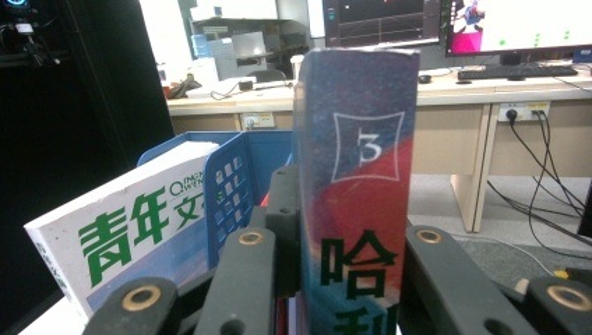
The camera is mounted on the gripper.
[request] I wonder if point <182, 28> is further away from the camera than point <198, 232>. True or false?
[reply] True.
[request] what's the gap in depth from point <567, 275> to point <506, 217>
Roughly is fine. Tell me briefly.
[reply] 0.4 m farther.
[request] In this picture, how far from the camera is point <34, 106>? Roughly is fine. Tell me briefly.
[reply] Approximately 1.2 m.
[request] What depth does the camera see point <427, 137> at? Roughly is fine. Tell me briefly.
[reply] Around 1.4 m.
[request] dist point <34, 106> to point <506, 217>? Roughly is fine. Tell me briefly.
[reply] Somewhere around 2.2 m.
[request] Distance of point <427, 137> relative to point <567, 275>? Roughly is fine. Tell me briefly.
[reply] I get 0.8 m.
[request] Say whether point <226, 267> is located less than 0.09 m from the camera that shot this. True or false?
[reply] True.
